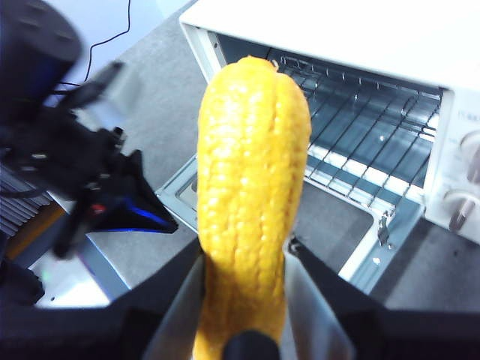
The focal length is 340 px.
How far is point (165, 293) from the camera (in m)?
0.086
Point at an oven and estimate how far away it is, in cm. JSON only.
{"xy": [360, 37], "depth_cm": 27.6}
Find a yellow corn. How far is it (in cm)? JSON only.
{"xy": [252, 188], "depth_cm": 10.8}
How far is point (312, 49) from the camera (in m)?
0.285
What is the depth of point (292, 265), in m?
0.113
